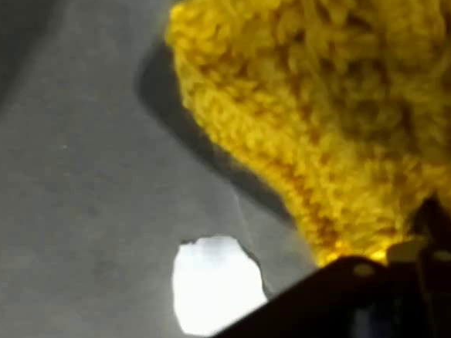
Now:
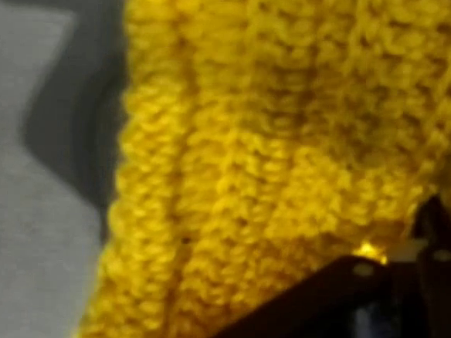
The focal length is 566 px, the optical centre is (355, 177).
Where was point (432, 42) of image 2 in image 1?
out of view
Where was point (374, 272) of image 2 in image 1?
on the gripper
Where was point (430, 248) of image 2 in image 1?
on the gripper
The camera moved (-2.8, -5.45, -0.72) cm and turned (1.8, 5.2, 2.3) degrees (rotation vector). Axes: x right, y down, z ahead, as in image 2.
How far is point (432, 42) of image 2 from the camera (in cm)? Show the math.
Match in image 1: out of view, so can't triangulate
Depth by eye ≈ 14.1 cm
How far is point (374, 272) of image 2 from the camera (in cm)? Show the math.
Match in image 1: it moves with the camera, so can't triangulate
Depth by eye ≈ 11.9 cm
